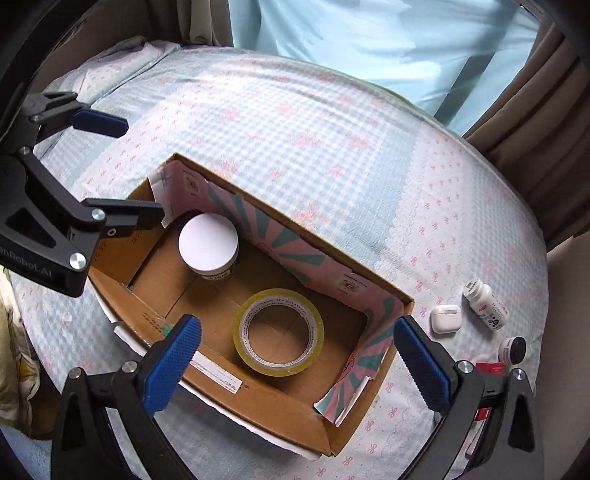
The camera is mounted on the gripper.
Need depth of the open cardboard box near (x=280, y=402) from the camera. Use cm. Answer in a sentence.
The open cardboard box near (x=280, y=402) sits about 18.7 centimeters away.
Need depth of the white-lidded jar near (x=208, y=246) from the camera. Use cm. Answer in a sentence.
The white-lidded jar near (x=208, y=246) sits about 23.3 centimeters away.
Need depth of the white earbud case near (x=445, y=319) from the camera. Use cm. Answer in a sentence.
The white earbud case near (x=445, y=319) sits about 26.3 centimeters away.
